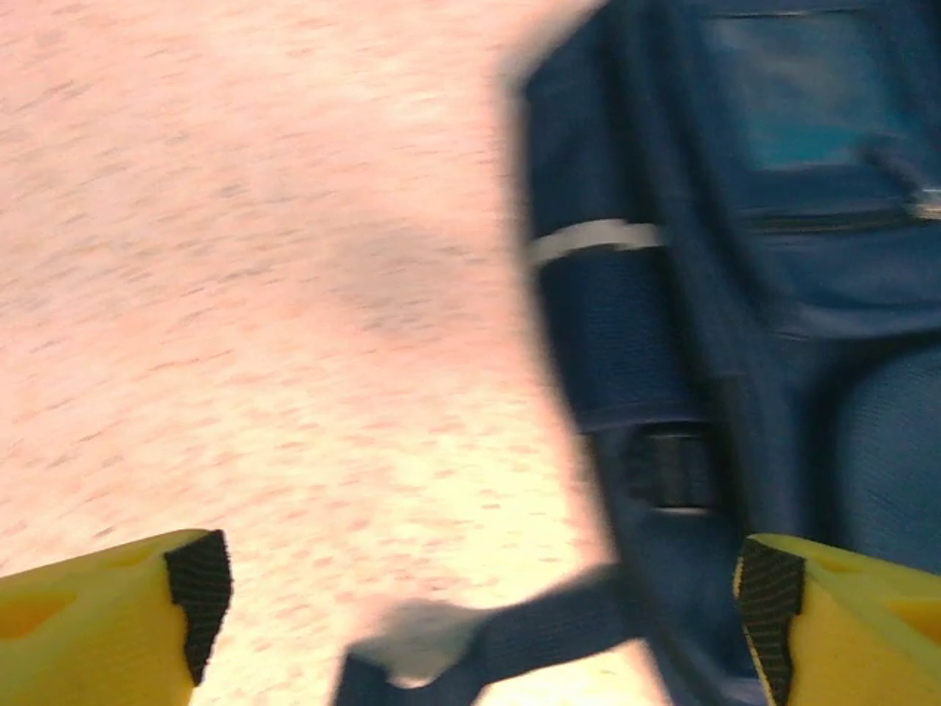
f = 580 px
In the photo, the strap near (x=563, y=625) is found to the right of the gripper.
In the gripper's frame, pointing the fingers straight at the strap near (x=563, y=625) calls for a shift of 4 cm right and 13 cm down.
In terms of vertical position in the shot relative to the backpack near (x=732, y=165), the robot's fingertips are further down.
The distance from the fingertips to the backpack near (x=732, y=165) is 21 cm.
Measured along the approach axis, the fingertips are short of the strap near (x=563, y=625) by 9 cm.
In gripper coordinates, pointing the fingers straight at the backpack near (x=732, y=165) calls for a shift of 10 cm right and 4 cm up.
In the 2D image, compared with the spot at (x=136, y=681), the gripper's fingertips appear higher.
